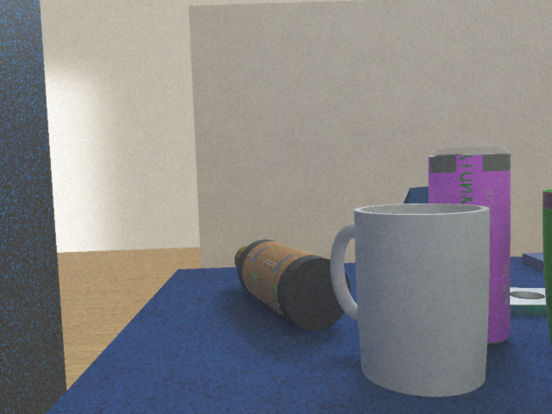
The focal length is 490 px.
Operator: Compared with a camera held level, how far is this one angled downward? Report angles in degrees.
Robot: 4°
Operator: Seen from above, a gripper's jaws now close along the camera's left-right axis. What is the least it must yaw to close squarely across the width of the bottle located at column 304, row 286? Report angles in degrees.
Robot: 21°
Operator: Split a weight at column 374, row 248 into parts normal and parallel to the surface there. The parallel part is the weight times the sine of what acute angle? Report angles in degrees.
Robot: 90°
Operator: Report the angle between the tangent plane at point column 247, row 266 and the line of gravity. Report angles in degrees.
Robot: 18°
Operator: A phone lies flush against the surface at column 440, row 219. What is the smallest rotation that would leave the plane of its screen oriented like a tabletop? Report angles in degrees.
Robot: 89°
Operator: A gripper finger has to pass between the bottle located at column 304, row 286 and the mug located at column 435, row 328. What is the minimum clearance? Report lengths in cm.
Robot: 2.1 cm
